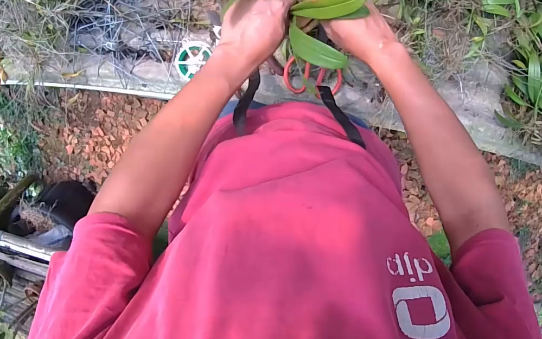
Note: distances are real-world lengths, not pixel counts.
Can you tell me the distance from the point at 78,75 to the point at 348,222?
67.1 cm

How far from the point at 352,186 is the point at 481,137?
0.630 m

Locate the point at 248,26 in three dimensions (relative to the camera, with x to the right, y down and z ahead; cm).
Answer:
(-2.6, -17.9, 39.0)

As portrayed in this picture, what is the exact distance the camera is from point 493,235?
28.5cm

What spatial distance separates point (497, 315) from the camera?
208mm

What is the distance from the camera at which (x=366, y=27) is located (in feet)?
1.279

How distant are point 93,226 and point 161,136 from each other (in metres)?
0.123

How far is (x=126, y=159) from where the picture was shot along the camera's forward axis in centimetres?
33.3

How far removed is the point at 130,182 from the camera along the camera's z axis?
0.321 metres

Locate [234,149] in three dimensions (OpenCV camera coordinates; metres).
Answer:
(-0.041, -0.023, 0.377)

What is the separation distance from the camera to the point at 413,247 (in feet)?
0.945

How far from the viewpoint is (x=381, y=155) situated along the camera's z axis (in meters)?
0.516

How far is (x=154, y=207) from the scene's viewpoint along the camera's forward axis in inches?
13.55

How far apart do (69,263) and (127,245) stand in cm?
6.0

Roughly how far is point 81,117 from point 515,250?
5.136 feet

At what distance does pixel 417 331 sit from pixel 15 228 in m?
1.666

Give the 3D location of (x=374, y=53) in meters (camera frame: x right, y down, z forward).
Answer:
(0.135, -0.147, 0.395)

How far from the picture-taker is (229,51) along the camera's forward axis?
39.0cm
